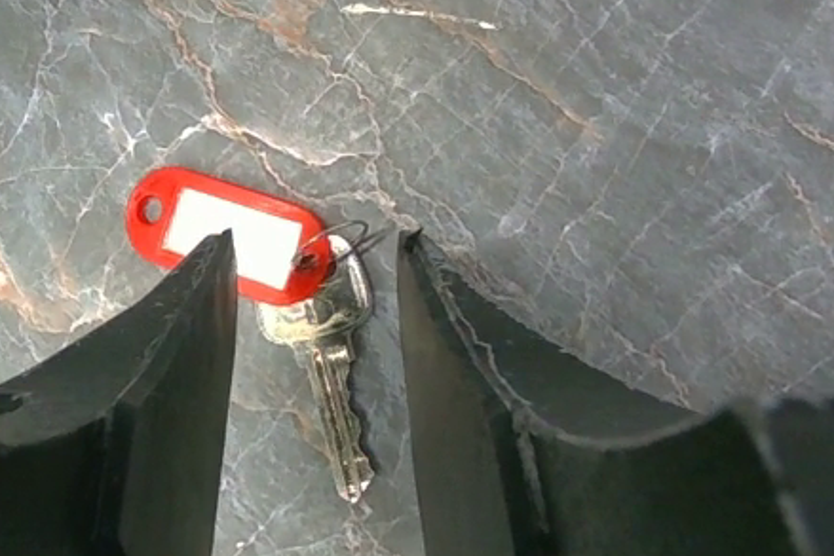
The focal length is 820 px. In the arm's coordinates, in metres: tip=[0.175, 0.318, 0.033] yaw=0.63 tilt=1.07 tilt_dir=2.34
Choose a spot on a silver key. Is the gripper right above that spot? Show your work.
Silver key: pixel (314, 325)
Where the gripper would land: (345, 256)
Offset right in the picture ~ -0.006 m
Offset up in the picture ~ -0.014 m
Picture right, in the arm's axes = (cos(yaw), sin(yaw)) = (cos(0.63), sin(0.63)) = (0.808, 0.589)
Picture up, in the arm's axes = (-sin(yaw), cos(yaw)) = (-0.589, 0.808)
Move = offset right * picture right + offset up * picture up = -0.006 * (0.808, 0.589) + (-0.014) * (-0.589, 0.808) = (0.003, -0.015) m
Goal = tip + move = (0.175, 0.318) + (0.003, -0.015) = (0.178, 0.303) m
Length of the move = sqrt(0.003**2 + (-0.015)**2) = 0.015 m
Lined up (within 0.02 m)? 0.015 < 0.02, so yes
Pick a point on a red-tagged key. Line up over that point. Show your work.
Red-tagged key: pixel (185, 203)
Where the gripper would land: (345, 256)
Offset right in the picture ~ -0.036 m
Offset up in the picture ~ 0.012 m
Picture right, in the arm's axes = (cos(yaw), sin(yaw)) = (cos(0.63), sin(0.63)) = (0.808, 0.589)
Picture up, in the arm's axes = (-sin(yaw), cos(yaw)) = (-0.589, 0.808)
Move = offset right * picture right + offset up * picture up = -0.036 * (0.808, 0.589) + 0.012 * (-0.589, 0.808) = (-0.036, -0.012) m
Goal = tip + move = (0.175, 0.318) + (-0.036, -0.012) = (0.139, 0.306) m
Length of the move = sqrt((-0.036)**2 + (-0.012)**2) = 0.038 m
Lined up before the move (within 0.02 m)? 0.038 >= 0.02, so no
